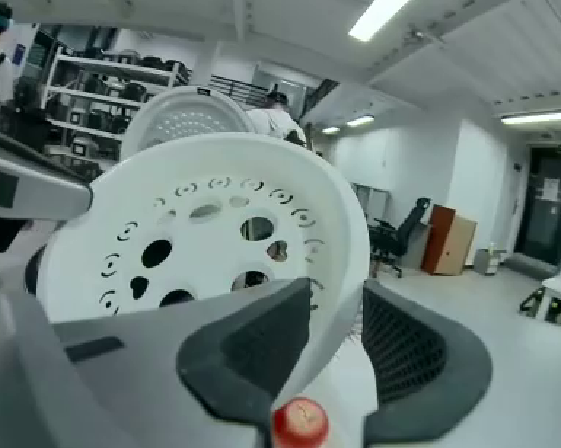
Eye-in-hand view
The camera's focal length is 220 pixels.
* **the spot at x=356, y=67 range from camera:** 2.678 m
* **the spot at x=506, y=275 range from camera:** 2.557 m
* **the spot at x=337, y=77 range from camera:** 2.752 m
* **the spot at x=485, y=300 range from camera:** 1.931 m
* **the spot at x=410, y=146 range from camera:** 3.287 m
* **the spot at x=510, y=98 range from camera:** 1.700 m
